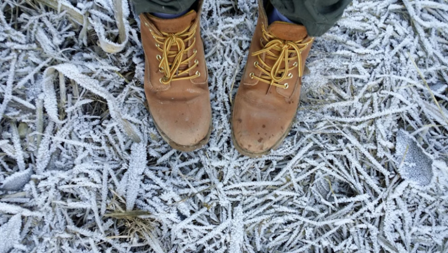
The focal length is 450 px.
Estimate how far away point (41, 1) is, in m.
0.770
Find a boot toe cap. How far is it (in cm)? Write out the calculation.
Position in the image: (184, 125)
Edges: (157, 127), (210, 123)
Size in the image = √((210 − 157)² + (127 − 123)²) = 53 px
Actual size ≈ 8.7 cm
Distance from the camera = focal length × actual size / size in the image = 450 × 8.7 / 53 = 73.9 cm
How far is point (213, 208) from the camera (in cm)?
76.0
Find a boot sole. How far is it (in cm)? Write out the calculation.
Position in the image: (182, 146)
Edges: (162, 138), (207, 141)
Size in the image = √((207 − 162)² + (141 − 138)²) = 45 px
Actual size ≈ 7.7 cm
Distance from the camera = focal length × actual size / size in the image = 450 × 7.7 / 45 = 77.0 cm
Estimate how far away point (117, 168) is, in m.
0.760
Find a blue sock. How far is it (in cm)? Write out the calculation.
Position in the image: (168, 15)
Edges: (151, 14), (189, 10)
Size in the image = √((189 − 151)² + (14 − 10)²) = 38 px
Actual size ≈ 5.5 cm
Distance from the camera = focal length × actual size / size in the image = 450 × 5.5 / 38 = 65.1 cm
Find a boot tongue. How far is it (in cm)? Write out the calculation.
Position in the image: (173, 22)
Edges: (154, 25), (194, 19)
Size in the image = √((194 − 154)² + (25 − 19)²) = 40 px
Actual size ≈ 5.8 cm
Distance from the camera = focal length × actual size / size in the image = 450 × 5.8 / 40 = 65.2 cm
